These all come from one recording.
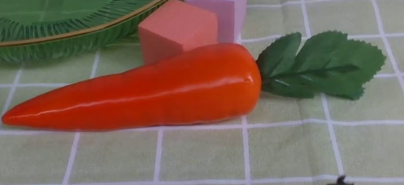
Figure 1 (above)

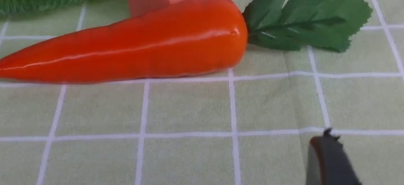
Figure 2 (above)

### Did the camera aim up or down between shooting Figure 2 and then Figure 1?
Up

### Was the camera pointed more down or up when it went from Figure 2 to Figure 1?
Up

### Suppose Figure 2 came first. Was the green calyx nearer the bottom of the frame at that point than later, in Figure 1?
No

